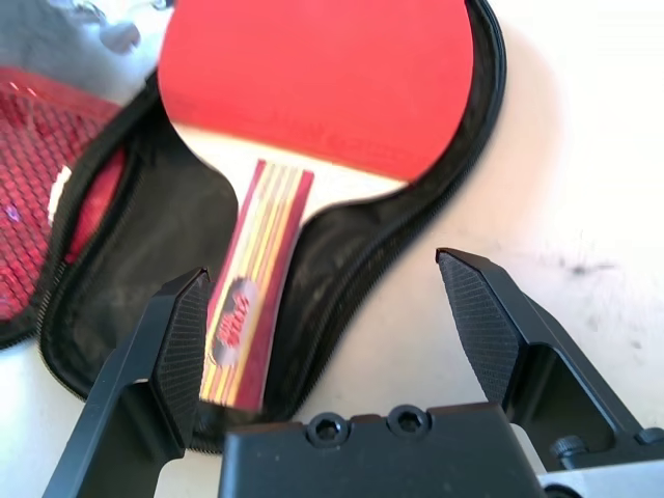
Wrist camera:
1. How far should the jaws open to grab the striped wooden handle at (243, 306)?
2.5 cm
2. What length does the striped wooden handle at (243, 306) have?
I'd say 10.0 cm.
